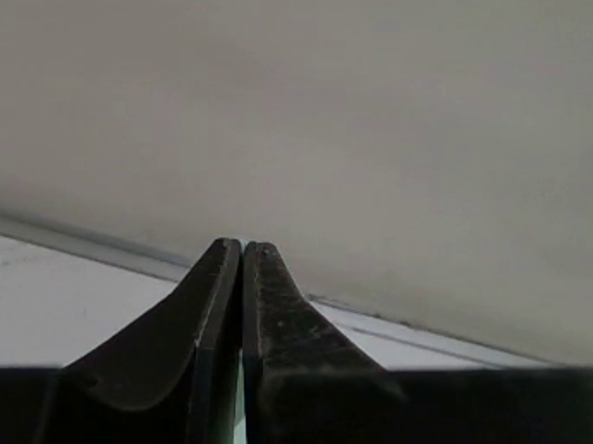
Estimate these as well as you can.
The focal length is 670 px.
Query: Is the point at (552, 4) in front of the point at (71, 351), as seen from the camera?
Result: yes
Query: Is the point at (561, 18) in front of the point at (193, 109), as seen from the camera?
Result: yes
Query: Is the point at (205, 289) in front of the point at (102, 234), as seen from the camera?
Result: yes
Query: How far is the point at (581, 215) from me, looking through this camera?
Result: 68.0 cm
Query: What's the length of the vector from the point at (581, 215) to the point at (205, 289)?
Result: 64.1 cm
Query: how far between the point at (561, 18) and the point at (552, 4)
Result: 1.5 cm
Query: how far is the point at (102, 234) from the point at (71, 351) in real life
Result: 14.4 cm
